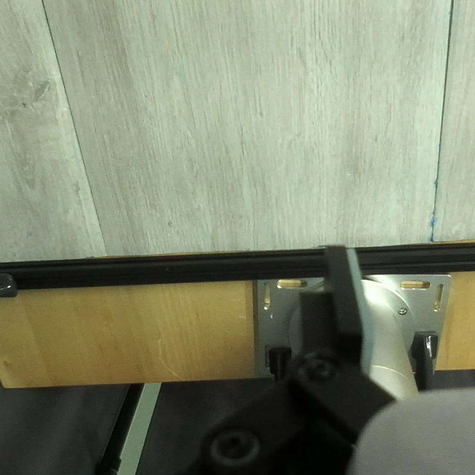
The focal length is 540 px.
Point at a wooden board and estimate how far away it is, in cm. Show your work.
Pixel: (255, 105)
Edge pixels: (76, 127), (440, 127)
Size in the image = 440 - 76 = 364 px
Real size ≈ 30.4 cm
Distance from the camera = focal length * real size / size in the image = 540 * 30.4 / 364 = 45.1 cm
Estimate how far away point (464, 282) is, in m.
0.526
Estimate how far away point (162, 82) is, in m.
0.436
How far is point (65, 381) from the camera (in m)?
0.599
